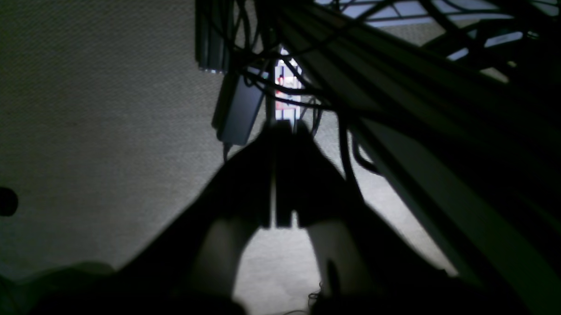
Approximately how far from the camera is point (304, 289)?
1.12 metres

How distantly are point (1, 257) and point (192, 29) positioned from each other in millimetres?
996

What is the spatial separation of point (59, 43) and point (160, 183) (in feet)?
1.29

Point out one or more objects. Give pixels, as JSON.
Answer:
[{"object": "power brick", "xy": [240, 110]}]

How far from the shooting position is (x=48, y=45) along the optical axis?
505 millimetres

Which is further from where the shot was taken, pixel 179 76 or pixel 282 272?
pixel 282 272

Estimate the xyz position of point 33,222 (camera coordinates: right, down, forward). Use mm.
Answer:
(-741, 195, 757)

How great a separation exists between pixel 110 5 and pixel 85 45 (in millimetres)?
99

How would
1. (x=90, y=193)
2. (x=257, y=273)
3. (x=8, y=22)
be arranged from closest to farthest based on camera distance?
(x=8, y=22) < (x=90, y=193) < (x=257, y=273)

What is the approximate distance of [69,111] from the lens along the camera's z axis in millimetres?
583

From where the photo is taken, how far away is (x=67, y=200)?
0.73 m

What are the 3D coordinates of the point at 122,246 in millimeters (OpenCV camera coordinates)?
(-543, 308, 871)

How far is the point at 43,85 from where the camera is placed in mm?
544

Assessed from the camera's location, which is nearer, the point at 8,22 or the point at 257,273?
the point at 8,22

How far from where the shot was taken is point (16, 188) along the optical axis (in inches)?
26.86

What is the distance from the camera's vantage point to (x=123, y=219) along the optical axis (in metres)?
0.80

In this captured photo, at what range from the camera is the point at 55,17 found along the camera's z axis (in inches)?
18.93

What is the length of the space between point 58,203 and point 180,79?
0.54 m
